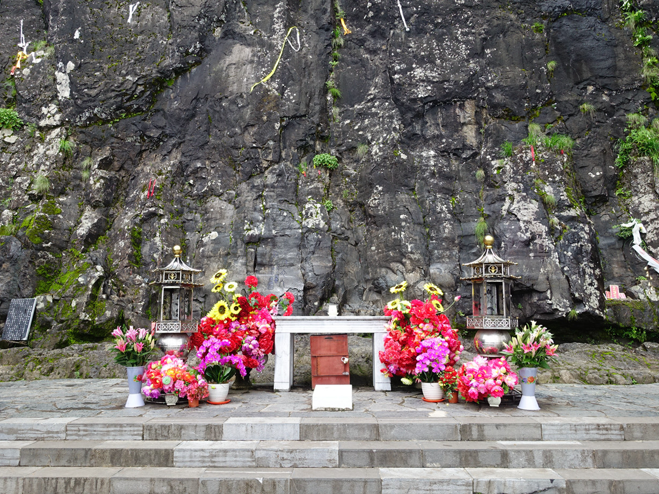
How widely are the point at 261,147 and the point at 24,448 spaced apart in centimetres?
958

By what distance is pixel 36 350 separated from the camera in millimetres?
10075

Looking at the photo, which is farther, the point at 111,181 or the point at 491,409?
the point at 111,181

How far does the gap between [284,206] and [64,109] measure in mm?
7130

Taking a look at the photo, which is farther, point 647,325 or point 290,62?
point 290,62

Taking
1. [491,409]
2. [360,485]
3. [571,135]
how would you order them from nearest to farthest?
[360,485] → [491,409] → [571,135]

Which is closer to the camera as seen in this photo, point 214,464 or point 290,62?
point 214,464

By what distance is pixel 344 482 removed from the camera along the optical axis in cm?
410

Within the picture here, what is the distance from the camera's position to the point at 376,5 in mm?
14004

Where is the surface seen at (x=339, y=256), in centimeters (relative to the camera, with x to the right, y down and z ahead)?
(25, 25, 1212)

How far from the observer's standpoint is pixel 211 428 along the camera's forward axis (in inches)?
194

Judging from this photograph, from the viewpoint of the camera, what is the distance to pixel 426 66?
1318 cm

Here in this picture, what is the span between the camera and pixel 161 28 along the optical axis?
13.9m

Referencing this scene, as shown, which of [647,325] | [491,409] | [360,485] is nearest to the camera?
[360,485]

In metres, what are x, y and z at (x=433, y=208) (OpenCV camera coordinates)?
(2.61, -0.98, 12.13)

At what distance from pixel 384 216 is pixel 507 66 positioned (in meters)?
5.44

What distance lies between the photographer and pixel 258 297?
748 centimetres

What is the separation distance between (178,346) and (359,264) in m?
5.89

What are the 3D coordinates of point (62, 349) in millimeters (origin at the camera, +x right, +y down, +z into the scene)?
(-5789, 2212, 10227)

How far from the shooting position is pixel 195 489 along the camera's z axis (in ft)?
13.5

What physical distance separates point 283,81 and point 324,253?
5151 mm

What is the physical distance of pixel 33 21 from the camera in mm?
14547

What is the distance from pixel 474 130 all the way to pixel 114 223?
991 centimetres
